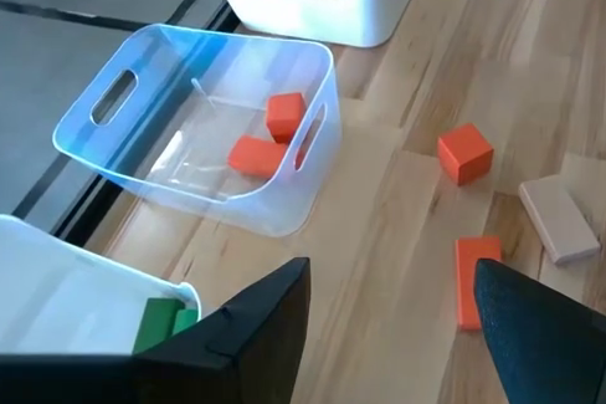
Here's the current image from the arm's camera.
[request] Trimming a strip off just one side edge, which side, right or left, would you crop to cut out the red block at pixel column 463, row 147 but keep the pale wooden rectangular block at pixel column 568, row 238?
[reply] left
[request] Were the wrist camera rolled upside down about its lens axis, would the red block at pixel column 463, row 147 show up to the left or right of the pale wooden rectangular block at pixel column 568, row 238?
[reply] right
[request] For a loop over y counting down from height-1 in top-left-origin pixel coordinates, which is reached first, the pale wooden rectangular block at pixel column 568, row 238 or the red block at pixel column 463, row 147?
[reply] the pale wooden rectangular block
